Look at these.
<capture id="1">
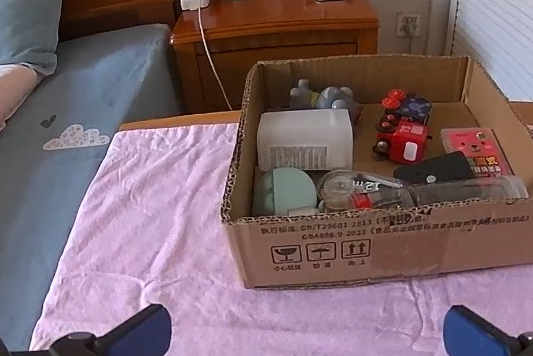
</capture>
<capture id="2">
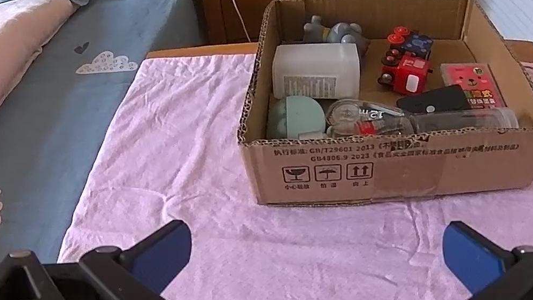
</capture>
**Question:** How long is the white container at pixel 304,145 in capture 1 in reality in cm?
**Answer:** The real-world length of the white container at pixel 304,145 in capture 1 comes to approximately 8.2 centimetres.

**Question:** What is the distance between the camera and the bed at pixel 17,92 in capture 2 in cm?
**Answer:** The camera is separated from the bed at pixel 17,92 in capture 2 by 59.5 centimetres.

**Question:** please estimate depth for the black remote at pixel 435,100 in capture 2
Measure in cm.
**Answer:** The black remote at pixel 435,100 in capture 2 lies at roughly 37.2 centimetres from the camera.

